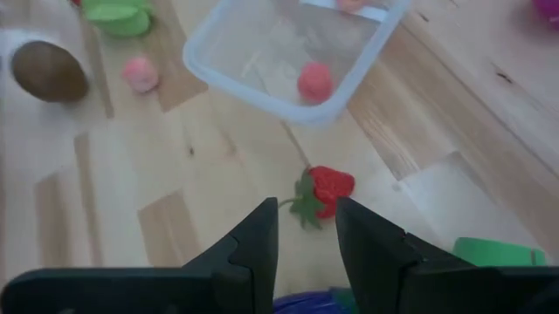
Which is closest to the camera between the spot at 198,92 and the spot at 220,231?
The spot at 220,231
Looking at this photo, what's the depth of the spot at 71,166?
24.8 cm
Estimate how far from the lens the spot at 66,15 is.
33.8 cm
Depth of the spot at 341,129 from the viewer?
20.6 cm
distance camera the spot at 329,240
17.9 cm
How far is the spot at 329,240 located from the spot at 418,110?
11.0 cm
